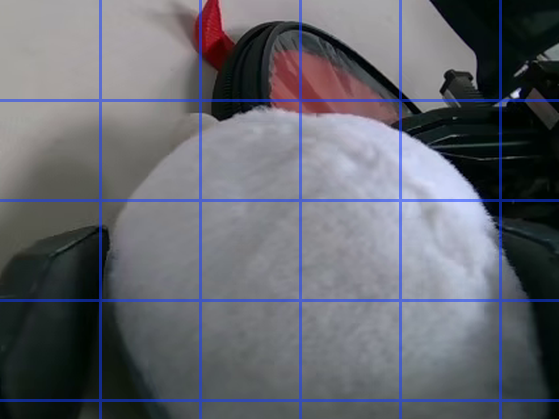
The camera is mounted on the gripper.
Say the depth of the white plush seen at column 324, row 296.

approximately 2.8 inches

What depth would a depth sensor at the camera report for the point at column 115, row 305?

approximately 3.4 inches

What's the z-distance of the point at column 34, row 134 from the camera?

approximately 4.6 inches

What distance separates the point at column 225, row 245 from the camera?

approximately 3.0 inches

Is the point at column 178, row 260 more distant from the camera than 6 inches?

no

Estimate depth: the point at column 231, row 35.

approximately 8.6 inches

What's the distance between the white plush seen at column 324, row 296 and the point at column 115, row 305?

approximately 1.5 inches

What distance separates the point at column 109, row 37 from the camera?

approximately 6.2 inches

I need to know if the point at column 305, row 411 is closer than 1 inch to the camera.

no

